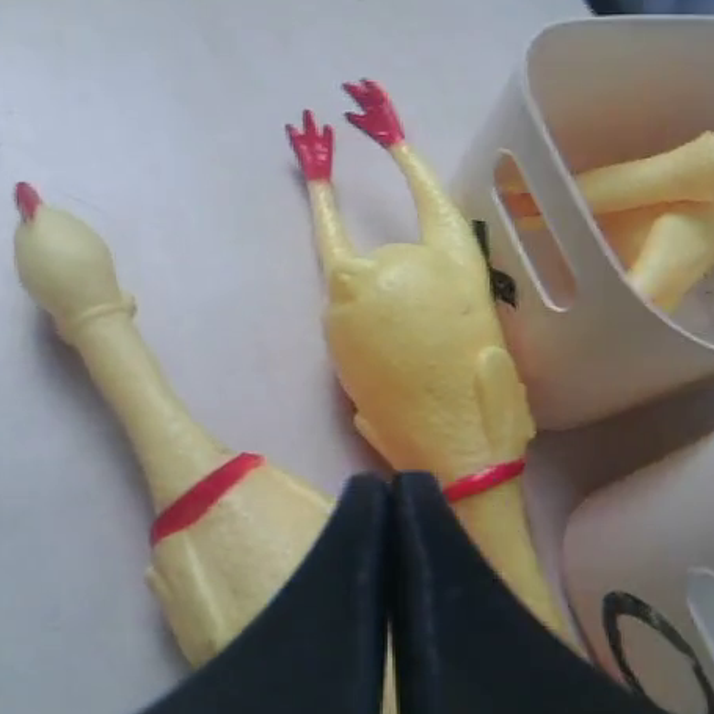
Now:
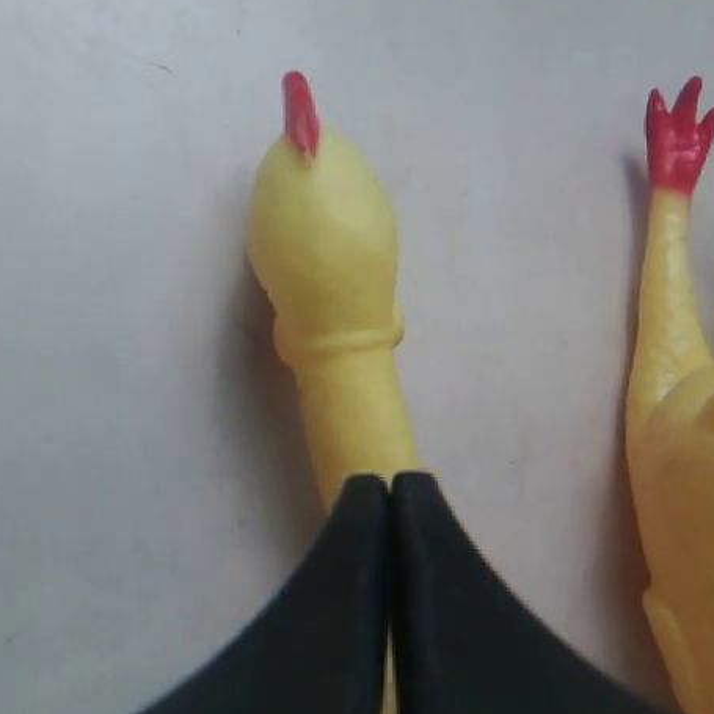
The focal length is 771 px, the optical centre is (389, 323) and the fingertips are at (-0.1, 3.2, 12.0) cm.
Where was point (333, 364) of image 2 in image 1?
[87, 328]
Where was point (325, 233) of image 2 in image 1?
[52, 259]
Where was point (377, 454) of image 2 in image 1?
[126, 369]
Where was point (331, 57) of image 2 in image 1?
[62, 167]
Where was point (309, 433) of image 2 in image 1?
[90, 373]
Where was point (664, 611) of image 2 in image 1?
[362, 420]
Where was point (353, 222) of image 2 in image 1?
[68, 247]
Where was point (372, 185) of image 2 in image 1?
[77, 226]
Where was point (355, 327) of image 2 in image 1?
[92, 304]
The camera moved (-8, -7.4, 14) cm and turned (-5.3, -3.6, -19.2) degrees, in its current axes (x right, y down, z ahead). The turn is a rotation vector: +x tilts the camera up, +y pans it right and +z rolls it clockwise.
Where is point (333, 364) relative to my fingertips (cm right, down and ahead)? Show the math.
Same point in image 1: (87, 328)
Lens distortion: small
With the camera's turn undone = (87, 328) rotated by (5.3, 3.6, 19.2) degrees = (165, 168)
Disparity in y = 168 - 364 = -196 px
Pixels from centre = 168 - 323 = -155 px
Depth = (focal length * move down - pixels from centre * move ahead) / disparity = (771 * (-7.4) - (-155) * 14) / (-196) = (-5705.4 - (-2170)) / (-196) = -3535.4 / (-196) = 18.0 cm
Right of the camera = (x - centre x) * depth / focal length = (333 - 389) * 18.0 / 771 = -1.3 cm
Down from the camera = (y - centre y) * depth / focal length = (364 - 323) * 18.0 / 771 = 1.0 cm
Offset = (right, down, depth) - fingertips = (-1.3, 1.0, 18.0) - (-0.1, 3.2, 12.0) = (-1.2, -2.2, 6.0) cm
Between the fingers? no
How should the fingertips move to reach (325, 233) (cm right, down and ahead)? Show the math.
Same point in image 1: (52, 259)
Lens distortion: small
With the camera's turn undone = (52, 259) rotated by (5.3, 3.6, 19.2) degrees = (153, 91)
Disparity in x = 153 - 325 = -172 px
Pixels from centre = 153 - 389 = -236 px
Depth = (focal length * move right - pixels from centre * move ahead) / disparity = (771 * (-8) - (-236) * 14) / (-172) = (-6168 - (-3304)) / (-172) = -2864 / (-172) = 16.7 cm
Right of the camera = (x - centre x) * depth / focal length = (325 - 389) * 16.7 / 771 = -1.4 cm
Down from the camera = (y - centre y) * depth / focal length = (233 - 323) * 16.7 / 771 = -1.9 cm
Offset = (right, down, depth) - fingertips = (-1.4, -1.9, 16.7) - (-0.1, 3.2, 12.0) = (-1.3, -5.1, 4.7) cm
Between the fingers? no
